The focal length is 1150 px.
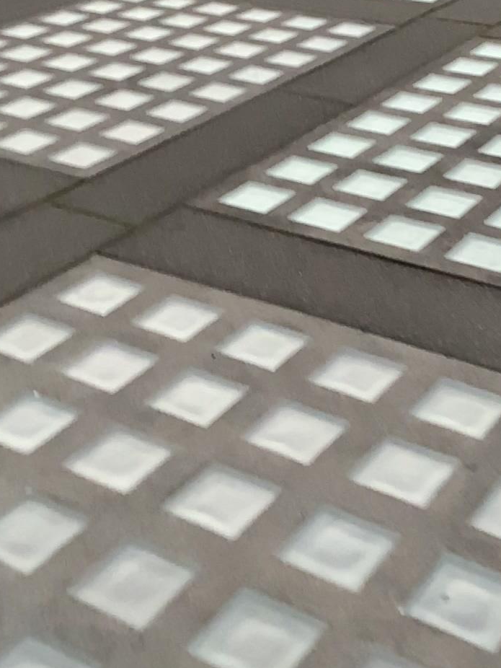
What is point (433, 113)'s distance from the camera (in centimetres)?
422

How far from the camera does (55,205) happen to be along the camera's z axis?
3618mm

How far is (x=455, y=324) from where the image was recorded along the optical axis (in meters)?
2.90

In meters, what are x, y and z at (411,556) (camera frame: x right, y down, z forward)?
(0.30, 0.41, 2.17)

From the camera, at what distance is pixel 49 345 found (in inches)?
114

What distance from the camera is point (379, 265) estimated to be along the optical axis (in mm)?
3198

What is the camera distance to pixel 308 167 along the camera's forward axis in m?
3.83

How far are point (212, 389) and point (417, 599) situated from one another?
80 centimetres

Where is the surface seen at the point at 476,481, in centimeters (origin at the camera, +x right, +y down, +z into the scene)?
(46, 30, 236)

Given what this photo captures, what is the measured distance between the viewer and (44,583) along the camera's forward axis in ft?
7.04

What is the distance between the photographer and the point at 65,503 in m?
2.35

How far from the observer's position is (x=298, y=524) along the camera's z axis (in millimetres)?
2261

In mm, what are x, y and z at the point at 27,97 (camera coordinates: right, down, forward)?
(-873, -929, 4485)
